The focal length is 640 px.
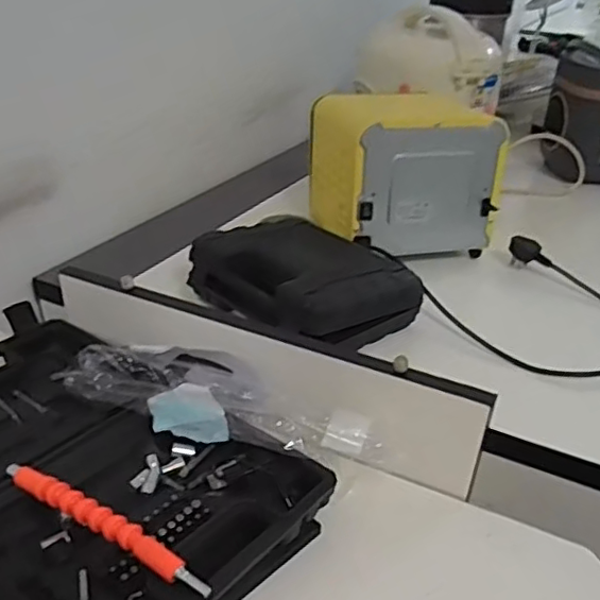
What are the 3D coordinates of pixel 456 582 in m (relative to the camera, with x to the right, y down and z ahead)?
(0.106, 0.192, 0.415)

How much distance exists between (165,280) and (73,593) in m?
0.426

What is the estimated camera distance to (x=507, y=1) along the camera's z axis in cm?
118.1

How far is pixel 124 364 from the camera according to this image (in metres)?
0.503

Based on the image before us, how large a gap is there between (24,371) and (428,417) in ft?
1.146

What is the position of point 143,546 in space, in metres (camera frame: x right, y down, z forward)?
(-0.094, 0.148, 0.372)

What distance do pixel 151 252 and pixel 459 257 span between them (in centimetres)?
40.3

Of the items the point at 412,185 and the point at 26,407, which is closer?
the point at 26,407

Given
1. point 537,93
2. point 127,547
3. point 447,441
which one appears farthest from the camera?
point 537,93

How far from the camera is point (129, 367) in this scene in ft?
1.650

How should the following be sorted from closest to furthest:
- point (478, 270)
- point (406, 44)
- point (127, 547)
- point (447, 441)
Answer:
point (127, 547), point (447, 441), point (478, 270), point (406, 44)

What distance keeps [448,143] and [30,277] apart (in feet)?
1.622

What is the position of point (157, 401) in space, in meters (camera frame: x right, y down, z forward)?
(-0.112, 0.081, 0.502)

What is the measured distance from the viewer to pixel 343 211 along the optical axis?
0.786 metres

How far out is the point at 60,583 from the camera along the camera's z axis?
0.369m

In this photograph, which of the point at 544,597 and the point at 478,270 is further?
the point at 478,270

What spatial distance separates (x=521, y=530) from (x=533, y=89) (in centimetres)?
120.6

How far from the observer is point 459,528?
45.9 cm

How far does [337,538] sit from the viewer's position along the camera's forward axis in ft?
1.461

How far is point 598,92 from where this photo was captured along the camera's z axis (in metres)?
1.031

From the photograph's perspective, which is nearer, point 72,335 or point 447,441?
point 447,441

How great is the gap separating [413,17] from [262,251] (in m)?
0.627

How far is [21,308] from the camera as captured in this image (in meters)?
0.598
